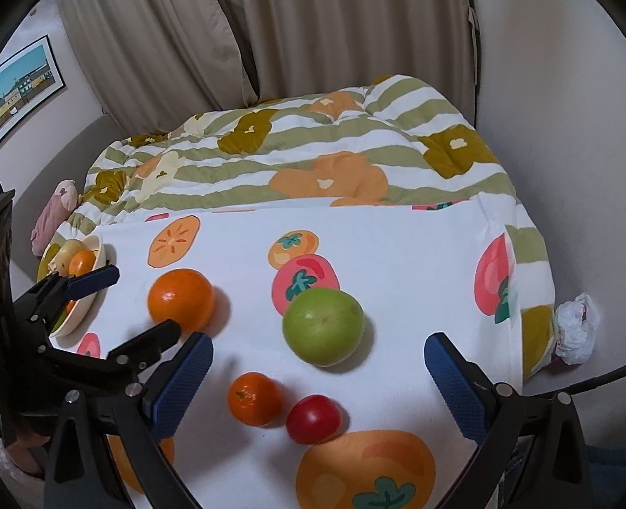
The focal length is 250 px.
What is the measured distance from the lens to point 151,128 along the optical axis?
123.6 centimetres

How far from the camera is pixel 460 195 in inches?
17.32

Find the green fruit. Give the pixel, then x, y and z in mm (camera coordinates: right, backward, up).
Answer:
(324,328), at (6, -137, -41)

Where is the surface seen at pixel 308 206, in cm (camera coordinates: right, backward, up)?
(-0.5, -28.5, 5.5)

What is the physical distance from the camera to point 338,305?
0.143 metres

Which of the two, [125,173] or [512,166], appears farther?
[125,173]

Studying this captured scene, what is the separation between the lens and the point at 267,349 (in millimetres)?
180

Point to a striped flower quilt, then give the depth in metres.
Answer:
(316,154), 0.637 metres

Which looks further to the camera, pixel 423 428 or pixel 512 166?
pixel 512 166

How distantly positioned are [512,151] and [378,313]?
3.050 ft

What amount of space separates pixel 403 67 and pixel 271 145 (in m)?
0.758

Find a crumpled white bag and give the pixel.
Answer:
[576,330]

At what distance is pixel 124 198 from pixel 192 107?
25.21 inches

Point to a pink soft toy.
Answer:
[55, 212]

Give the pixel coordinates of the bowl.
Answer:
(97, 246)

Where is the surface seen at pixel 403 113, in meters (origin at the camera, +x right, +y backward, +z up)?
(0.295, -0.706, 0.467)

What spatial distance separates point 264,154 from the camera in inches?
28.59

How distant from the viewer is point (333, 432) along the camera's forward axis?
12.1cm

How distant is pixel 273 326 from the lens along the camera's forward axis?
0.192 metres

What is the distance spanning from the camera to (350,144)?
2.024ft

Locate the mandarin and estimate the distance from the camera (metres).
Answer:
[254, 398], 0.131 metres

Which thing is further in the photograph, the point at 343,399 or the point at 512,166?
the point at 512,166

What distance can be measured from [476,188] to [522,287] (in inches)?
8.83
